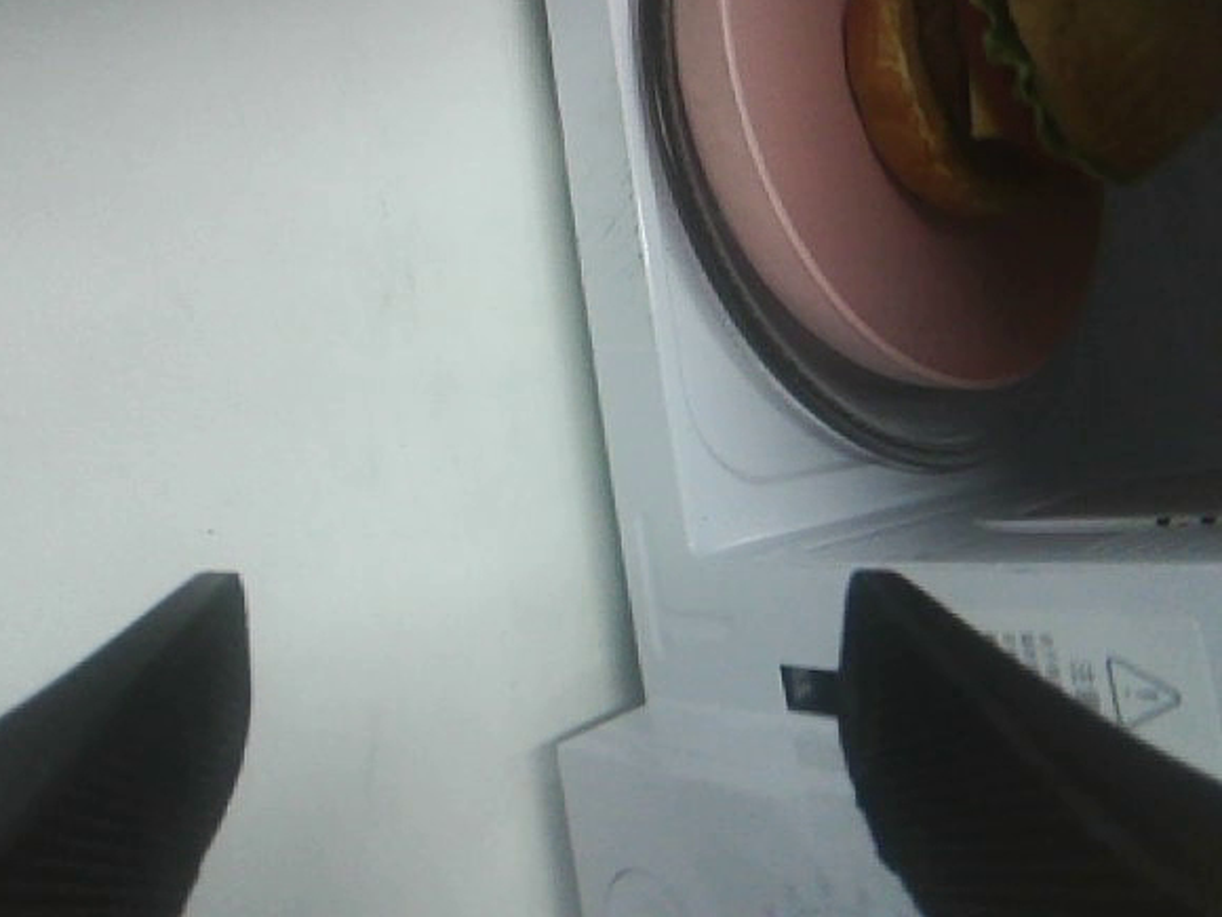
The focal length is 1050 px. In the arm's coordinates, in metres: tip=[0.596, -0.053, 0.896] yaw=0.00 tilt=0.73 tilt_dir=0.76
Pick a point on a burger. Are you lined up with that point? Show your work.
Burger: at (1054, 30)
Where the gripper would land if it went straight down: (168, 562)
Gap right in the picture ≈ 0.206 m
Gap up in the picture ≈ 0.146 m
Picture right, in the arm's axes = (cos(yaw), sin(yaw)) = (cos(0.00), sin(0.00)) = (1.000, 0.000)
Picture up, in the arm's axes = (-sin(yaw), cos(yaw)) = (0.000, 1.000)
Move = gap right × picture right + gap up × picture up = 0.206 × (1.000, 0.000) + 0.146 × (0.000, 1.000) = (0.206, 0.146) m
Goal = tip + move = (0.596, -0.053) + (0.206, 0.146) = (0.802, 0.093) m
Distance to move = √(0.206² + 0.146²) = 0.252 m
Lined up (within 0.02 m)? 0.252 ≥ 0.02, so no
